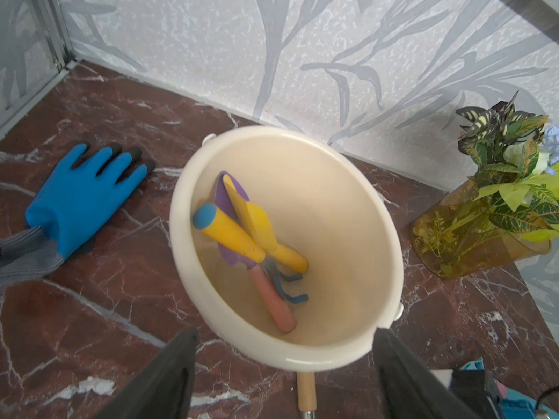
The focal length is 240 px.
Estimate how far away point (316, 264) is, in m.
0.353
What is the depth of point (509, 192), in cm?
33.6
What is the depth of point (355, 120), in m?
0.578
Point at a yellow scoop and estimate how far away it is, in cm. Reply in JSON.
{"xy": [253, 217], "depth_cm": 21.7}
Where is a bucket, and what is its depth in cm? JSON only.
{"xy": [327, 213], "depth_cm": 31.7}
